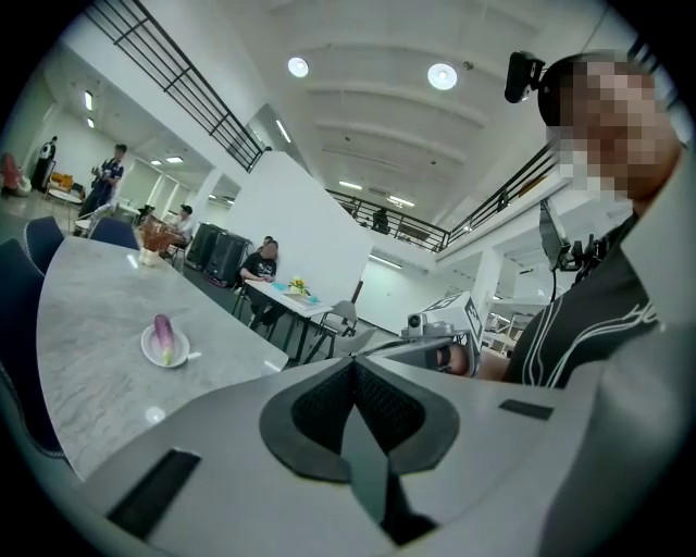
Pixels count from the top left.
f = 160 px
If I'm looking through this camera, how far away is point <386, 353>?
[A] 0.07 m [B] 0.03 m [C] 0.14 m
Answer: C
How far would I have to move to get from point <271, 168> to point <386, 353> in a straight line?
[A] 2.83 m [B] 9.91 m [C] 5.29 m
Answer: C
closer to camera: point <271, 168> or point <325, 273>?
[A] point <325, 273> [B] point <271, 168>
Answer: A
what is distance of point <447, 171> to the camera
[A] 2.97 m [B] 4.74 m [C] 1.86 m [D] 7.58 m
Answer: B
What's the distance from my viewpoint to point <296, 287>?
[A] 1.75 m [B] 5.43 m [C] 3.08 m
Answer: A
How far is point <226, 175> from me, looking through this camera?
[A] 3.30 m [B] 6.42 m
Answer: A
